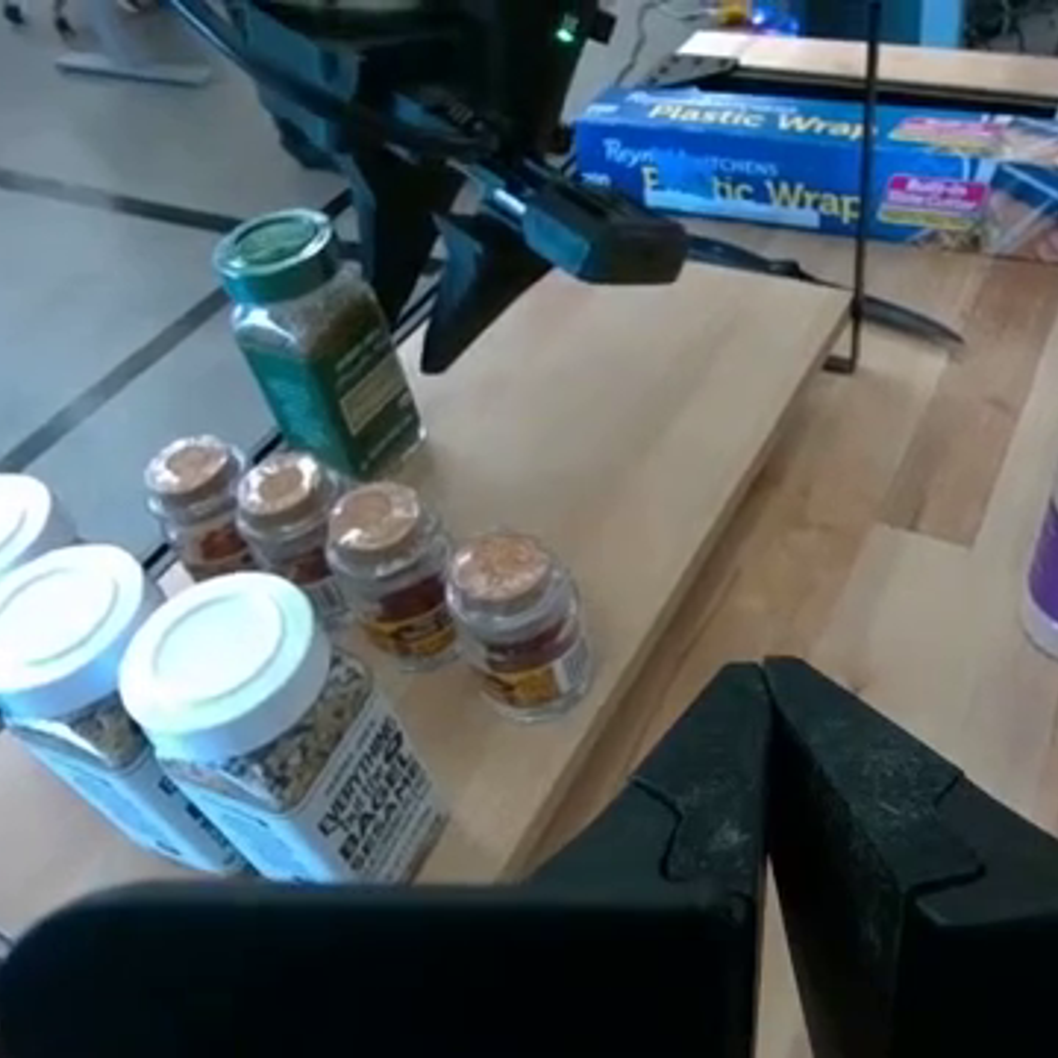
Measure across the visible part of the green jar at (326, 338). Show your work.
True size ≈ 5.5 cm
Endpoints: (253, 377), (381, 311)
Size in the image = √((381 − 253)² + (377 − 311)²) = 144 px
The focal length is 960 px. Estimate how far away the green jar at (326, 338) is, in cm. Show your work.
Distance = focal length × true size ÷ size in the image = 960 × 5.5 ÷ 144 = 36.7 cm
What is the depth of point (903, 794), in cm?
7.0
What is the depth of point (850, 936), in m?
0.071
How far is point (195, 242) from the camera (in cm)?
243.4
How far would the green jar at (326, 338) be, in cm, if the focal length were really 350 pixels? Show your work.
Distance = focal length × true size ÷ size in the image = 350 × 5.5 ÷ 144 = 13.4 cm
